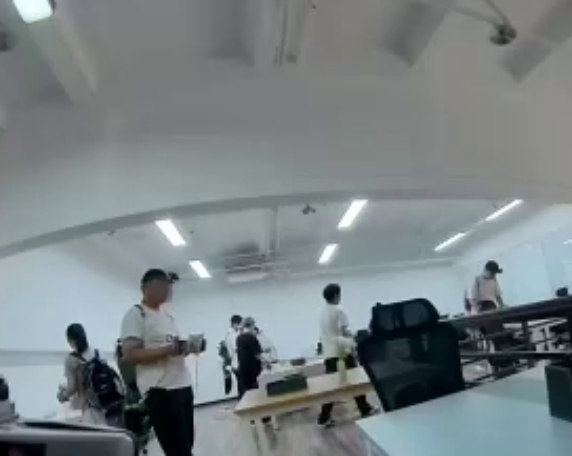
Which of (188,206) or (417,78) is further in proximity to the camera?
(417,78)

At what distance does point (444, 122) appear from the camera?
308.8 cm

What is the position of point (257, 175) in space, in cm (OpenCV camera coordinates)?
(-23.0, -42.2, 269.7)

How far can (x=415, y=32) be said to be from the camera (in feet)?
9.537

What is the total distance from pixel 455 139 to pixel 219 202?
2354mm

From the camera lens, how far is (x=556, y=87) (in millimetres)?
3372

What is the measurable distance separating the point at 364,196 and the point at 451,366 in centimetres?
180.5

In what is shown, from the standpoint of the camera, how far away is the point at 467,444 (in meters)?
0.467

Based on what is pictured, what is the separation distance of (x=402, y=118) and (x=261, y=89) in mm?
1338

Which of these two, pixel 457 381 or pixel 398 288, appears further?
pixel 398 288

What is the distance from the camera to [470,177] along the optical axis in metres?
2.879

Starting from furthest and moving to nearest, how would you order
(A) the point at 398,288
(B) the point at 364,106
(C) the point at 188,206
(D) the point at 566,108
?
(A) the point at 398,288, (D) the point at 566,108, (B) the point at 364,106, (C) the point at 188,206

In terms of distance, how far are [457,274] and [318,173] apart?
4.128 metres

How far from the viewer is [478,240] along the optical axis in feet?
17.331

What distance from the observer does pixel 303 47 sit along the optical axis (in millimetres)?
2973

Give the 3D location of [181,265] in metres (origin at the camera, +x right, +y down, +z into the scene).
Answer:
(-1.905, 0.631, 5.948)

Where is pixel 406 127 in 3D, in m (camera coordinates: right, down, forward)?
(1.115, -1.029, 3.002)

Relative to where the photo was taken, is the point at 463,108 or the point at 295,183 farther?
the point at 463,108

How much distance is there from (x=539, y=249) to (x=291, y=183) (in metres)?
4.705

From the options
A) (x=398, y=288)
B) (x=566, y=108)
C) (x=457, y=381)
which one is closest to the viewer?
(x=457, y=381)

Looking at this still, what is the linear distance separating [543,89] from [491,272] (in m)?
2.687

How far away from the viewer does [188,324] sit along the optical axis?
5651mm

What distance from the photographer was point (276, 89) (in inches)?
119.02
